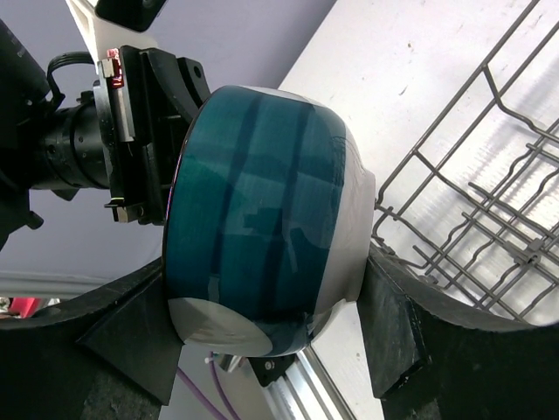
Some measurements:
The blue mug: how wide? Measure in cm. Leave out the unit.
6.8
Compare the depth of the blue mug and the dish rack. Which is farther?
dish rack
